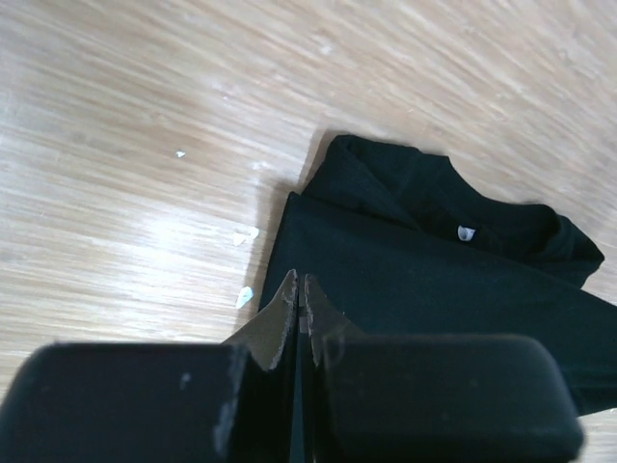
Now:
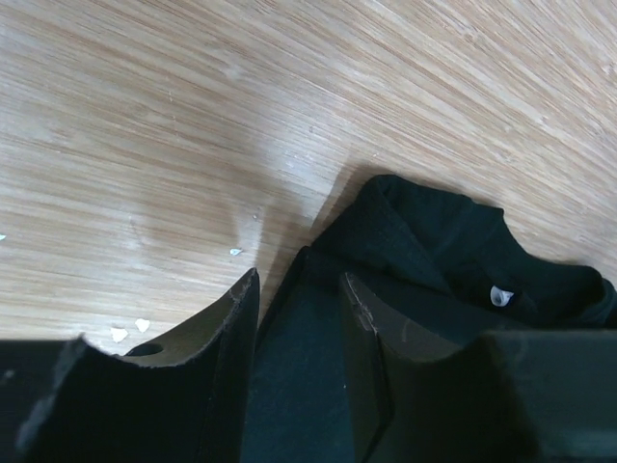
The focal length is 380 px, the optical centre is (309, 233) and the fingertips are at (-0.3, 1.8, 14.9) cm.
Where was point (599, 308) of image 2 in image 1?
[559, 242]
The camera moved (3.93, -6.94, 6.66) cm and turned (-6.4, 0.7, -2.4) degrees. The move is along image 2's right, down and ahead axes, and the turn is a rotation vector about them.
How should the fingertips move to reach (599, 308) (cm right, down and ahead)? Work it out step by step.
Same point in image 1: (559, 242)
Lens distortion: small
With the camera's turn undone = (559, 242) rotated by (6.4, -0.7, 2.4) degrees = (553, 210)
Shift in y = 210 - 308 = -98 px
Pixels from centre = 210 - 233 = -23 px
Depth = (focal length * move down - pixels from centre * move ahead) / shift = (380 * (-6.94) - (-23) * 6.66) / (-98) = (-2637.2 - (-153.18)) / (-98) = -2484.02 / (-98) = 25.3 cm
Right of the camera: about 19.6 cm
Down from the camera: about 5.1 cm
From the fingertips = (right, down, depth) - fingertips = (19.6, 5.1, 25.3) - (-0.3, 1.8, 14.9) = (19.9, 3.3, 10.4) cm
Would closing now pinch that exact spot? no
